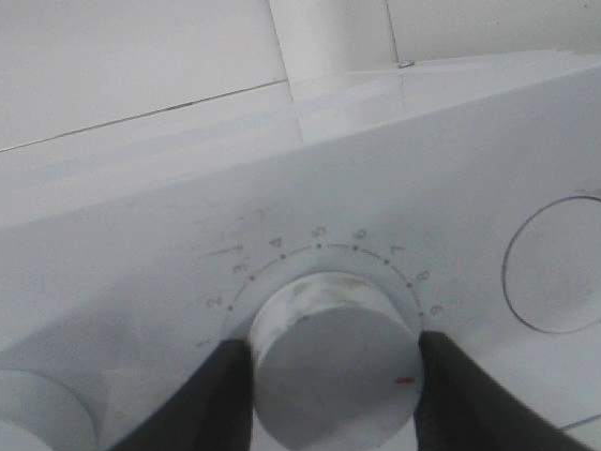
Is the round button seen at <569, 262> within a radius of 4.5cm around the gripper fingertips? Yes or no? No
